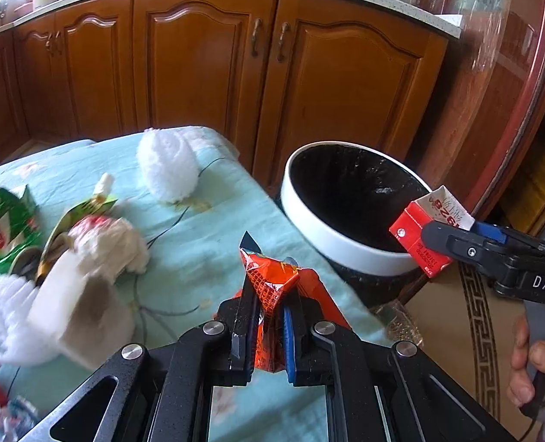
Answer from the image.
Give me the depth of pixel (141, 1). Give it in centimetres. Digits only.
=> 52.3
Give me the depth of the orange snack wrapper at (275, 280). Give it in centimetres. Digits only.
=> 9.3
Give me the depth of pixel (167, 159). Give it in centimetres. Digits only.
=> 23.1
Give me the depth of the carton at (414, 225). Give it in centimetres. Digits only.
=> 16.4
